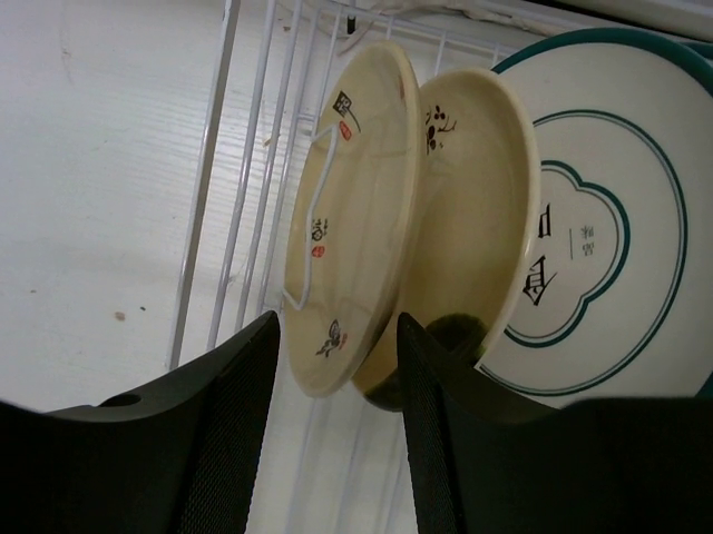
[request] Can you tell if the spot at (601, 46) is closer to the camera than the spot at (296, 243)? (yes/no)
[reply] Yes
[request] distance from camera to the spot at (471, 108)?
[reply] Approximately 184 mm
[request] Which is at less depth: the spot at (617, 119) or the spot at (211, 18)?
[reply] The spot at (617, 119)
[request] what's the real distance the spot at (471, 108) to the spot at (296, 243)
[reply] Approximately 117 mm
[request] If I'm looking through this camera, how far away is the spot at (164, 75)?
[reply] Approximately 262 mm
[request] What distance separates the spot at (552, 176) from the camera?
[reply] Approximately 181 mm
[request] What's the straight distance from the spot at (601, 46) over to the spot at (617, 119)?
[reply] Approximately 28 mm
